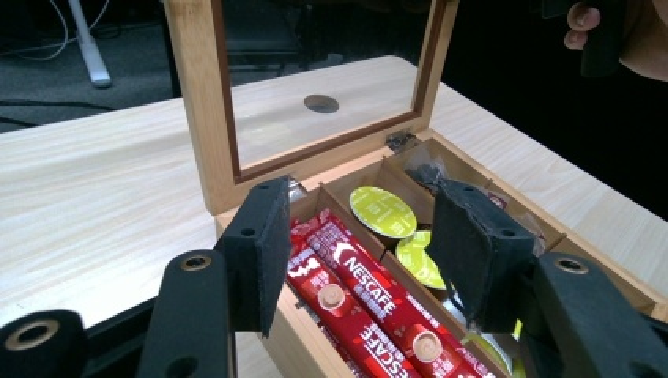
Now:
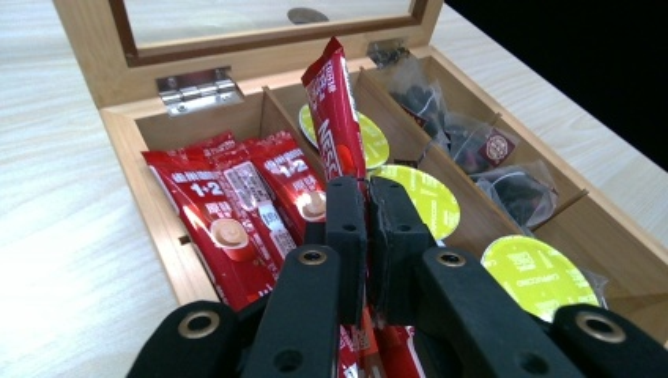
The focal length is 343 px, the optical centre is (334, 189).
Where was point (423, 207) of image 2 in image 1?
hidden
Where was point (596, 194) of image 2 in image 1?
[573, 235]
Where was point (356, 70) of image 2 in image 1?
[380, 158]
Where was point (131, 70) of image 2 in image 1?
[236, 186]
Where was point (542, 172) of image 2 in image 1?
[531, 222]
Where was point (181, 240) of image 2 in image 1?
[297, 305]
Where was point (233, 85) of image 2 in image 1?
[297, 184]
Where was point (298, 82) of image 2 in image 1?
[341, 176]
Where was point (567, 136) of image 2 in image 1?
[547, 179]
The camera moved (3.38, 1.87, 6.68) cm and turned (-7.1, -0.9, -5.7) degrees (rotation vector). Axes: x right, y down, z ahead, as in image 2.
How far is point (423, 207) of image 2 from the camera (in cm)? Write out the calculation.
Match in image 1: hidden, so can't triangulate
Estimated depth ≈ 16.4 cm
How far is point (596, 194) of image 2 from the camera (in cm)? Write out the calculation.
Match in image 1: (573, 235)
Lens distortion: small
Corrected for the turn = (573, 235) rotated by (7.1, 0.9, 5.7) degrees = (574, 216)
Shift in x = 574 − 596 = -22 px
Pixels from centre = 574 − 334 = 240 px
Depth = (focal length × move right − pixels from centre × move ahead) ÷ shift = (343 × 3.38 − 240 × 6.68) ÷ (-22) = (1159.34 − 1603.2) ÷ (-22) = -443.86 ÷ (-22) = 20.2 cm
